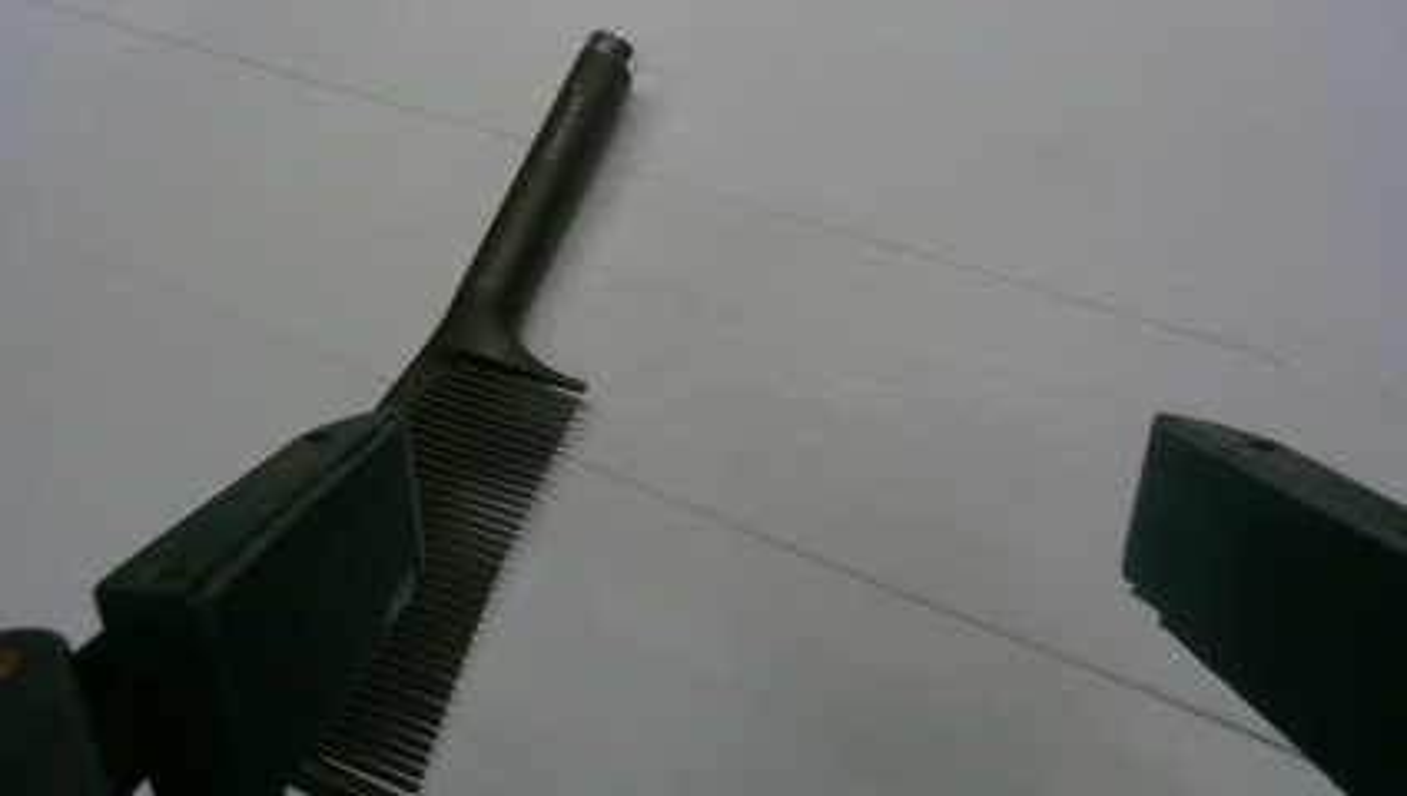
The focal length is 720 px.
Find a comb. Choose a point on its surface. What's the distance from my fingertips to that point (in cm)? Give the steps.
Where the fingertips would meet: at (758, 453), depth: about 11.2 cm
Comb: at (489, 402), depth: about 18.8 cm
Forward = object depth - fingertip depth = 18.8 - 11.2 = 7.6 cm
Right of the fingertips: about -6.4 cm
Down from the fingertips: about -0.7 cm
Distance = sqrt(forward^2 + right^2 + down^2) = sqrt(7.6^2 + (-6.4)^2 + (-0.7)^2) = 10.0 cm
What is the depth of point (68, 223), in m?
0.238
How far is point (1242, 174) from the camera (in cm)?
20.9
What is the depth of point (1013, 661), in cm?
15.8
